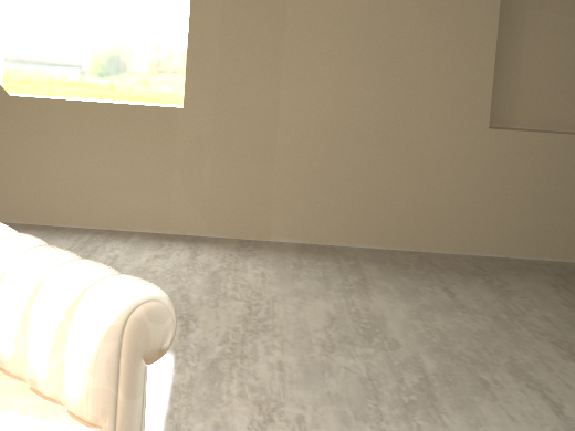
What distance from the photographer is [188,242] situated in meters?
4.52

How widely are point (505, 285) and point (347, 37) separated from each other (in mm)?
1328

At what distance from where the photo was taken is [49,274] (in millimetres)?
1587

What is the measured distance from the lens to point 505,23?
4756 mm

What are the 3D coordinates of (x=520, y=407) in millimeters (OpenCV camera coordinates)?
(622, 511, 2768)

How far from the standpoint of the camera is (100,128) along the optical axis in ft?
15.0

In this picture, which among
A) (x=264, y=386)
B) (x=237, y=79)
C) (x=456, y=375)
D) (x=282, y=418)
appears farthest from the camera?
(x=237, y=79)

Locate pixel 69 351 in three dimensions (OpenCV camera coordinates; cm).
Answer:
(-33, 21, 148)

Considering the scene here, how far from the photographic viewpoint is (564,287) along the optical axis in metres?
4.27

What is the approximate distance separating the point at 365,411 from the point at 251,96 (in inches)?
89.0

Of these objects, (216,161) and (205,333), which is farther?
(216,161)

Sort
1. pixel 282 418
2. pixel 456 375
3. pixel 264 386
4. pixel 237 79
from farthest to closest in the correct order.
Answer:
pixel 237 79
pixel 456 375
pixel 264 386
pixel 282 418

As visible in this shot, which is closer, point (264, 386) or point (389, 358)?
point (264, 386)

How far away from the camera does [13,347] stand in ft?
5.30

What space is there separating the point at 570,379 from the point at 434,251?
1761mm

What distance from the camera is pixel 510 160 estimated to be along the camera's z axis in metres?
4.73

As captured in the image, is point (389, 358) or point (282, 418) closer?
point (282, 418)

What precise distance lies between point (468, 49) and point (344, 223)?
3.29 feet

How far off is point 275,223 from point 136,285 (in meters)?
3.22

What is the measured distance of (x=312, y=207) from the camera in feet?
15.4

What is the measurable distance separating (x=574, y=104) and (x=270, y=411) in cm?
290

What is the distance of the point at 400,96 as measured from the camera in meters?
4.64

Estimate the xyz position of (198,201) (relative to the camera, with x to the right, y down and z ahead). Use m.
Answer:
(-0.42, -0.07, 4.66)
